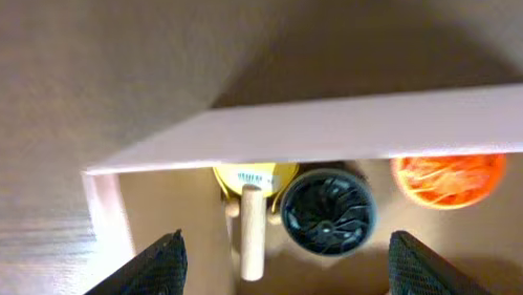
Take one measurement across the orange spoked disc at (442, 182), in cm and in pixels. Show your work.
Actual span: about 4.8 cm
Edge pixels: (399, 184), (499, 180)
Span in the image = sqrt((499 - 399)^2 + (184 - 180)^2) = 100 px
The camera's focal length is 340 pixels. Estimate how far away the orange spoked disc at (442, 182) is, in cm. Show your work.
Depth = focal length * actual span / span in the image = 340 * 4.8 / 100 = 16.3 cm
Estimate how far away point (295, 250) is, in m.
0.220
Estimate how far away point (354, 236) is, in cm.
18.5
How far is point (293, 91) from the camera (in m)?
0.198
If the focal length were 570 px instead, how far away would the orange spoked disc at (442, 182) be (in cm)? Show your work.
Depth = focal length * actual span / span in the image = 570 * 4.8 / 100 = 27.4 cm
